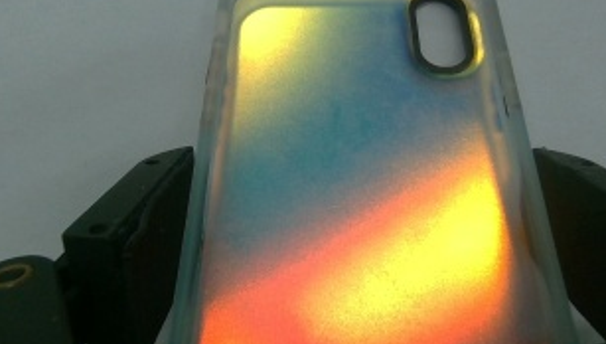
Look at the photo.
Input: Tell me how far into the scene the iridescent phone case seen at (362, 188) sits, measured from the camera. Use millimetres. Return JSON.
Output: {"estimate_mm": 87}
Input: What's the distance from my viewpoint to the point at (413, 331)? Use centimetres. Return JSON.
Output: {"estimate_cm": 7.8}
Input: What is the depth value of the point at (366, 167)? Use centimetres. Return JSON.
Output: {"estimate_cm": 8.9}
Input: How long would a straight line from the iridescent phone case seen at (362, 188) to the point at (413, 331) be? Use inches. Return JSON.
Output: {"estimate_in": 1.1}
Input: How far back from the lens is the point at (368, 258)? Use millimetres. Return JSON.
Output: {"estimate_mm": 83}
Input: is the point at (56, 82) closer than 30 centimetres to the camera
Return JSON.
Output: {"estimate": true}
